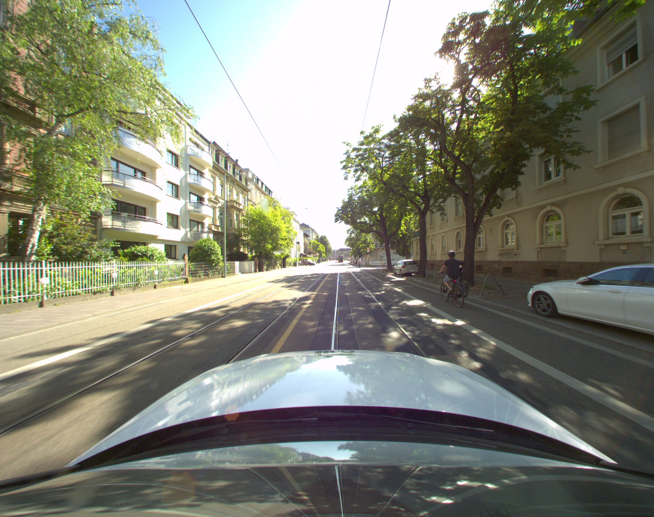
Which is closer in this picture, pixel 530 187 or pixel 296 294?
pixel 296 294

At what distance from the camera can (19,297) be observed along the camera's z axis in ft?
24.6

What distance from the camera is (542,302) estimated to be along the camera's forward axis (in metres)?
6.55

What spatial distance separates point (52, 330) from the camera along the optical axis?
5.67 m

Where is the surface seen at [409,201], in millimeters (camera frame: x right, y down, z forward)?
(5597, -3907, 17554)

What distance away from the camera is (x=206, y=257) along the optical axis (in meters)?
18.3

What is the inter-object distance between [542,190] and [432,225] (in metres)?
14.5

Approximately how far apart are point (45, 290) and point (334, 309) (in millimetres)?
9662

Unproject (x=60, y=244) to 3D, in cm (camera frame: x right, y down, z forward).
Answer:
(-1334, -62, 1203)

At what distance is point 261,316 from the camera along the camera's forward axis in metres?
6.71

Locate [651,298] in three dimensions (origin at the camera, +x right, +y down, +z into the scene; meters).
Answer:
(5.64, 0.72, 4.32)

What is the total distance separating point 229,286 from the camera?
14.9 m

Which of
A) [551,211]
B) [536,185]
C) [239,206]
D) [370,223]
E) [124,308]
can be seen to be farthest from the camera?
[239,206]

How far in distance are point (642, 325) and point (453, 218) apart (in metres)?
19.2

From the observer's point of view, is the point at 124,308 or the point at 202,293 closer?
the point at 124,308

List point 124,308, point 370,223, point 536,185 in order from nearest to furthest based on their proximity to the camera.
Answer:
point 124,308, point 536,185, point 370,223

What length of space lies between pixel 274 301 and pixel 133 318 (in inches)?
158

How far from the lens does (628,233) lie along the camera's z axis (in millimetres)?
10169

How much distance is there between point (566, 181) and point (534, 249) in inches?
139

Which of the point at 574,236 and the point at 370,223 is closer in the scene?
the point at 574,236

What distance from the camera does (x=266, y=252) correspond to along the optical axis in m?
33.6

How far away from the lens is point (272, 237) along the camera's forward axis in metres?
32.8

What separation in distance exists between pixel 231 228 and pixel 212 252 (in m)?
16.9
